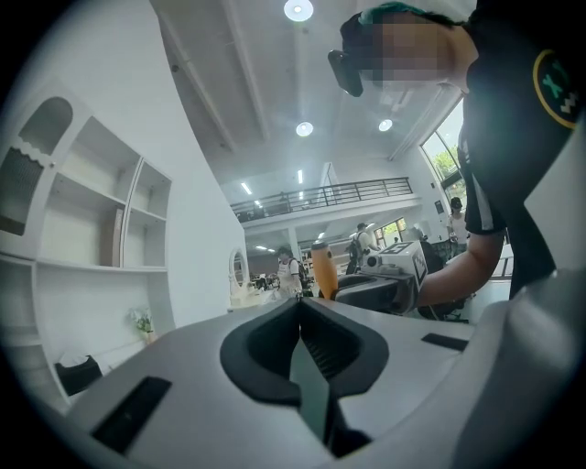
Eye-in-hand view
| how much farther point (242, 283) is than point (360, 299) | 2.2 m |
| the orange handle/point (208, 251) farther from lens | Point (208, 251) |
